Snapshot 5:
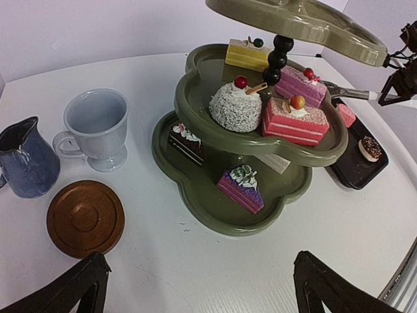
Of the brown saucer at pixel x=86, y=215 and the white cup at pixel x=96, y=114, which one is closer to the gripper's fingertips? the brown saucer
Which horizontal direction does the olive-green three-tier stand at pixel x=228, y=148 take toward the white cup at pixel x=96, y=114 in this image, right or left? left
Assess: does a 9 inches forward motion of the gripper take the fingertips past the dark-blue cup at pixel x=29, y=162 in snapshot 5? yes
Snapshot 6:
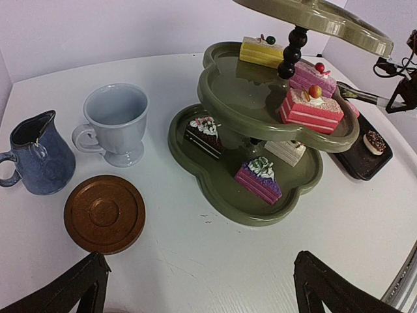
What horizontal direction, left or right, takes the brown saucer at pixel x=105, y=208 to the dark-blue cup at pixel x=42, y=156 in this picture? left
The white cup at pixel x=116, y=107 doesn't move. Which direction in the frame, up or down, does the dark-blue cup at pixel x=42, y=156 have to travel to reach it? up
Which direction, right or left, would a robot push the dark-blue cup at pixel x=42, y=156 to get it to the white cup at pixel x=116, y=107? right
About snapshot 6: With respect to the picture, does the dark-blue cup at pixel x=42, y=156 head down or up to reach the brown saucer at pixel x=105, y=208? down
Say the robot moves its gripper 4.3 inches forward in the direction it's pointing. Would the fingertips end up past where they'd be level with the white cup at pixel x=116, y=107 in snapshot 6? no
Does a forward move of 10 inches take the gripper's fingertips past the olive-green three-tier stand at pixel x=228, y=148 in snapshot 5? yes
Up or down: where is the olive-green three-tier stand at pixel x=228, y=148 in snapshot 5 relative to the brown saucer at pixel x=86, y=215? up
